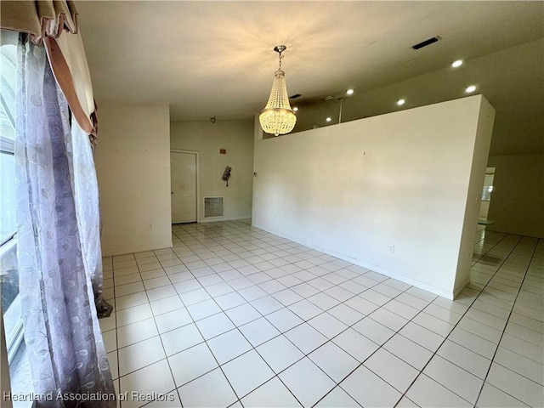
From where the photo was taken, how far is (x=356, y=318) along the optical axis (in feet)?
7.17

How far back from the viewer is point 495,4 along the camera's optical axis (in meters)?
1.78

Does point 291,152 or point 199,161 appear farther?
point 199,161

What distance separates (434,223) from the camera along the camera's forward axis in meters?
2.71

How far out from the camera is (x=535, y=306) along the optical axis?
8.20 feet

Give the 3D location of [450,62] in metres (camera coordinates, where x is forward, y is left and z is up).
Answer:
(2.79, -2.35, 1.86)

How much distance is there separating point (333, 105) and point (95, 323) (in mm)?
5026

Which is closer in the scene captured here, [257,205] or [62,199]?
[62,199]

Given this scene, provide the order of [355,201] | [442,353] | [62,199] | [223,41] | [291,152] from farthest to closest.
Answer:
1. [291,152]
2. [355,201]
3. [223,41]
4. [442,353]
5. [62,199]

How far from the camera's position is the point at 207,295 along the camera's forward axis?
2523mm

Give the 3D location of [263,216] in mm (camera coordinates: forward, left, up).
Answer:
(5707, 240, -332)

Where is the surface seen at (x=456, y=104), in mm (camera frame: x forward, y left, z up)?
(2477, -2149, 1166)

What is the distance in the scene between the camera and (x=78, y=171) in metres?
1.87

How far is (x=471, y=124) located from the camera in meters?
2.37

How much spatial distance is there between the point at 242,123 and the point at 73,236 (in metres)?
6.16

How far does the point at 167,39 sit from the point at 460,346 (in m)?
3.80

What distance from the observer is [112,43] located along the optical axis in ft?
6.24

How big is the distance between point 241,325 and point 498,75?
460 centimetres

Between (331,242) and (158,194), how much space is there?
11.1 feet

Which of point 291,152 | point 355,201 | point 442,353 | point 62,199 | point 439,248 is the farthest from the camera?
point 291,152

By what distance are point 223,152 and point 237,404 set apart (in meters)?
5.99

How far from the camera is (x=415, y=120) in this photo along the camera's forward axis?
283 centimetres

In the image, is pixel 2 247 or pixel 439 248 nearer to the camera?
pixel 2 247
